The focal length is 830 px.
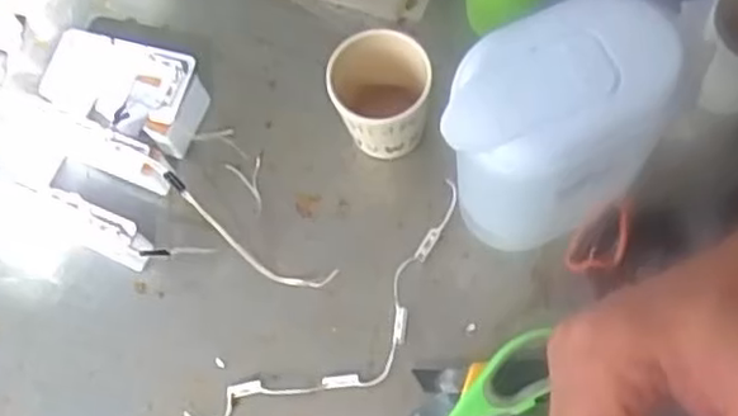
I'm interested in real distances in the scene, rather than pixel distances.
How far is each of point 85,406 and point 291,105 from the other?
0.913ft

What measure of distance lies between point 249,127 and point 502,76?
10.80 inches

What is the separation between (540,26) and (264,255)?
0.28 metres

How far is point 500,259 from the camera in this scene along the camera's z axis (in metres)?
0.62

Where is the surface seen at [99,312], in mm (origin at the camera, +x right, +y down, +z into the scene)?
(-201, 78, 635)

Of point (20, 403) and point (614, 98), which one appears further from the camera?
point (20, 403)

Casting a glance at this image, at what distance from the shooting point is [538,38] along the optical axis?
18.22 inches

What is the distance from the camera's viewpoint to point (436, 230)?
0.63 m

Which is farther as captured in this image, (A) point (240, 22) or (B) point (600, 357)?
(A) point (240, 22)

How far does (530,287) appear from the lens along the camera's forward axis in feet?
2.00

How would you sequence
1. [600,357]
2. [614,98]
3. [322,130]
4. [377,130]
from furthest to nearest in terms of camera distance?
1. [322,130]
2. [377,130]
3. [614,98]
4. [600,357]

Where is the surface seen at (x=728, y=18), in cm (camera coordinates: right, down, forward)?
(24.9, -13.1, 56.3)

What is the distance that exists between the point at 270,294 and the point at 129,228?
4.42 inches

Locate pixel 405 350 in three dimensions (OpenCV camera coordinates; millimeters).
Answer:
(26, 104, 603)

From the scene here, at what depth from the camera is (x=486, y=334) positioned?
0.60m

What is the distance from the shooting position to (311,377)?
0.60m

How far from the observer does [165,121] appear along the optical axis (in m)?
0.64

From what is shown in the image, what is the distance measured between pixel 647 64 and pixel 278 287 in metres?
0.32

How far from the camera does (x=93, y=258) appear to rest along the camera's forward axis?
658 millimetres

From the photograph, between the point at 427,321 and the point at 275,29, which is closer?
the point at 427,321

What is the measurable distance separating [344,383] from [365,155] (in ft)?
0.58

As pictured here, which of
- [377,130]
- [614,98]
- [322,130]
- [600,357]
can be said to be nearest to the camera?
[600,357]

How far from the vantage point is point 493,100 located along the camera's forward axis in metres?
0.46
